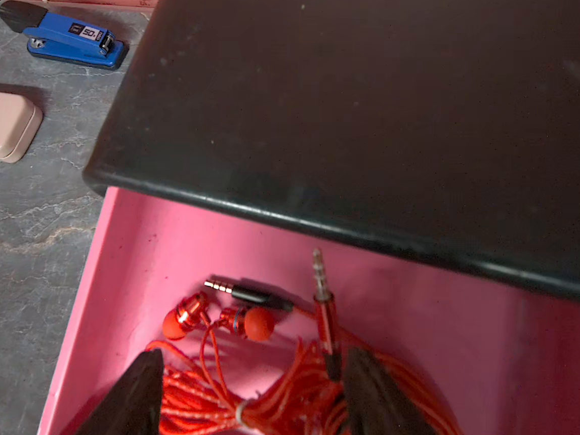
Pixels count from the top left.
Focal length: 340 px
Prompt: how far is the hand from the pulled-out pink drawer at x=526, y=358 at the finger tips
(A) 2.8 centimetres
(B) 9.4 centimetres
(C) 17.3 centimetres
(D) 5.1 centimetres
Response: (B)

